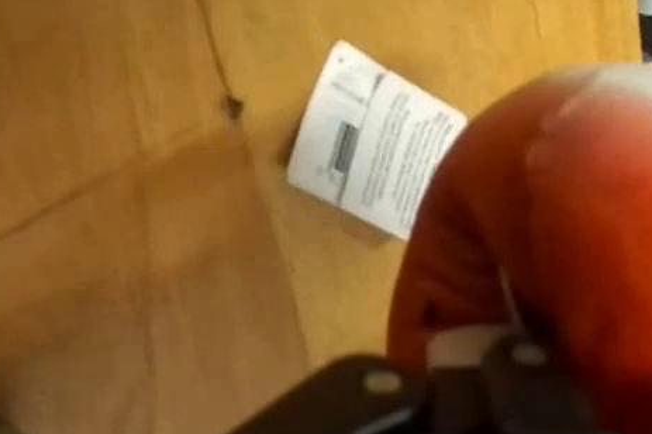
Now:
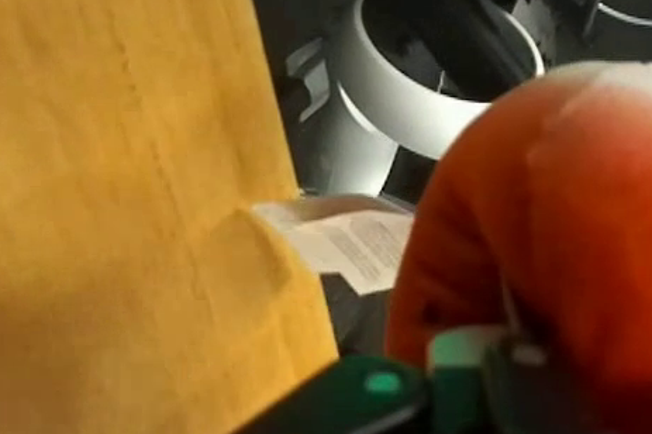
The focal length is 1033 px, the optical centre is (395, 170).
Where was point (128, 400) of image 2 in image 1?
[459, 87]
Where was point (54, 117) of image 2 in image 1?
out of view
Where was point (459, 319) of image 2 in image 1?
on the gripper
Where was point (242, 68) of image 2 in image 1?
out of view
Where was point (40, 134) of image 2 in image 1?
out of view
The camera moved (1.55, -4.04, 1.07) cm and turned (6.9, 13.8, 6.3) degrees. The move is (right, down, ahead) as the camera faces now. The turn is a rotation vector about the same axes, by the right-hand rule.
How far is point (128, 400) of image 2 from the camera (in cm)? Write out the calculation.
In image 1: (459, 87)
Lens distortion: small
Without the rotation = (459, 87) rotated by (-6.9, -13.8, -6.3) degrees = (206, 219)
Shift in y = 219 − 400 = -181 px
Pixels from centre = 219 − 170 = 49 px
Depth = (focal length × move down − pixels from centre × move ahead) ÷ shift = (1033 × (-4.04) − 49 × 1.07) ÷ (-181) = (-4173.32 − 52.43) ÷ (-181) = -4225.75 ÷ (-181) = 23.3 cm
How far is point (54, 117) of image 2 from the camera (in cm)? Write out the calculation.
In image 1: out of view, so can't triangulate
Estimated depth ≈ 21.1 cm
